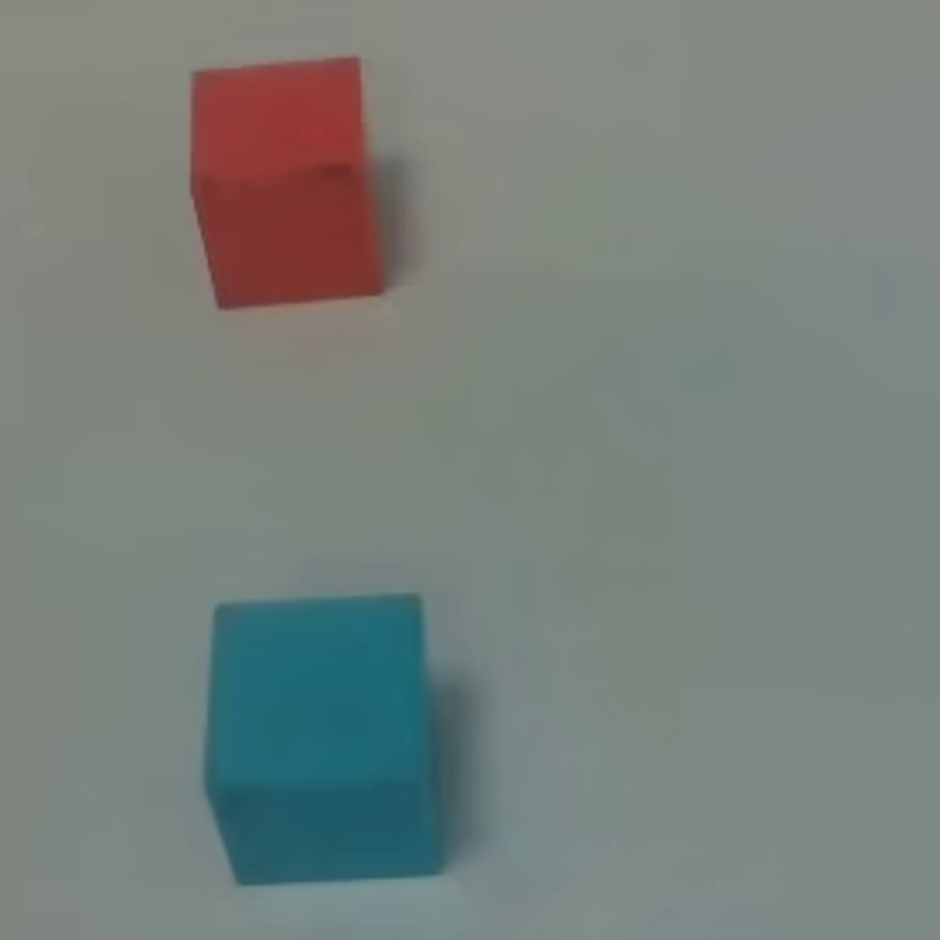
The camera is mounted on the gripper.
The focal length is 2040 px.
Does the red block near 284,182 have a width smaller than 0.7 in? no
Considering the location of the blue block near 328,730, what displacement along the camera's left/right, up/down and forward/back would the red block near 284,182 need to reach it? right 0.6 in, down 4.5 in, back 3.4 in
